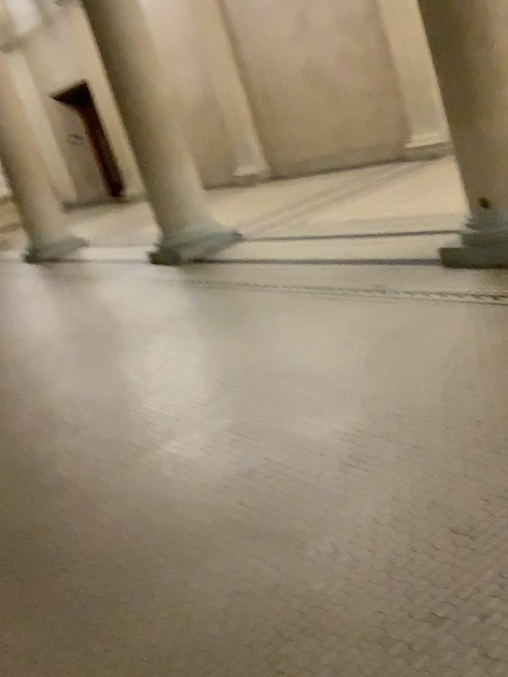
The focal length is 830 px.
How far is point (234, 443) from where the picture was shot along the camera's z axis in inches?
129

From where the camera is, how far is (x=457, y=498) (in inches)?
94.7

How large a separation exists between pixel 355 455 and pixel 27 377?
2.68m

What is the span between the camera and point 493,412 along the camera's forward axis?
284 centimetres

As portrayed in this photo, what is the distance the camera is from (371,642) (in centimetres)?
195

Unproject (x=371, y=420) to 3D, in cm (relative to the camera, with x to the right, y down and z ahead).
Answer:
(43, 30, 308)

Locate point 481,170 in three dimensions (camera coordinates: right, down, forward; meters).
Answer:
(1.28, -0.94, 4.58)

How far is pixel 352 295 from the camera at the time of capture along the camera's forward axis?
4.72m

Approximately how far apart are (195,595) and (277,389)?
1.45m

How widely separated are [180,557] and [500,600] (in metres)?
1.00

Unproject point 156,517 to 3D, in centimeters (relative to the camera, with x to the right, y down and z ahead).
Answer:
(-32, 60, 286)

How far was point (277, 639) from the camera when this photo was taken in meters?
2.06

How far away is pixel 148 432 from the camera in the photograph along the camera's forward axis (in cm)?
366

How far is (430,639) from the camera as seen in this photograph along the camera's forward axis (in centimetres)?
190

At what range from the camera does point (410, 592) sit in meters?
2.07
